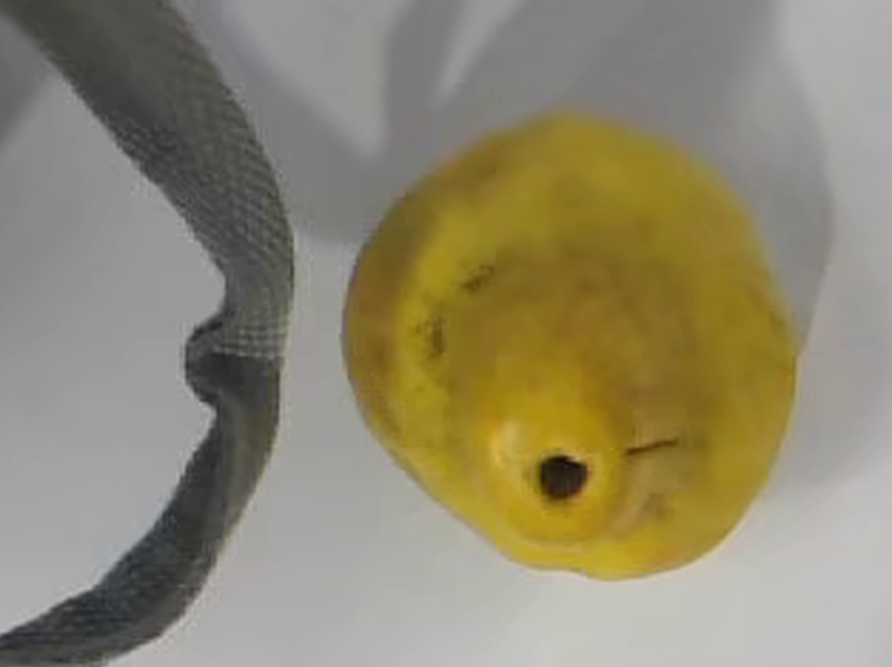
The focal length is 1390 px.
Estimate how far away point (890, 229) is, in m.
0.253
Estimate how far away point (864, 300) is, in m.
0.254
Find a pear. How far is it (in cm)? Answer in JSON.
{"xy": [574, 340], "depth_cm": 18.3}
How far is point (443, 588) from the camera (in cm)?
27.2
